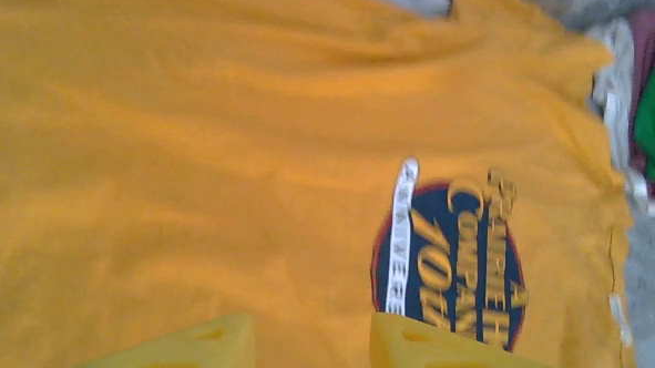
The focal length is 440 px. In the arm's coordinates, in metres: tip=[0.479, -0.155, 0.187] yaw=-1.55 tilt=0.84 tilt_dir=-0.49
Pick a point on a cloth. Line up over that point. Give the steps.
Cloth: pixel (185, 120)
Going straight down, the gripper lands at: (166, 307)
Gap right in the picture ≈ 0.002 m
Gap up in the picture ≈ 0.108 m
Picture right, in the arm's axes = (cos(yaw), sin(yaw)) = (cos(-1.55), sin(-1.55)) = (0.021, -1.000)
Picture up, in the arm's axes = (-sin(yaw), cos(yaw)) = (1.000, 0.021)
Move = gap right · picture right + gap up · picture up = 0.002 · (0.021, -1.000) + 0.108 · (1.000, 0.021) = (0.108, 0.000) m
New position = tip + move = (0.479, -0.155) + (0.108, 0.000) = (0.587, -0.155) m
Distance to move = √(0.108² + 0.000²) = 0.108 m
Lined up to begin with (within 0.02 m)? 0.108 ≥ 0.02, so no
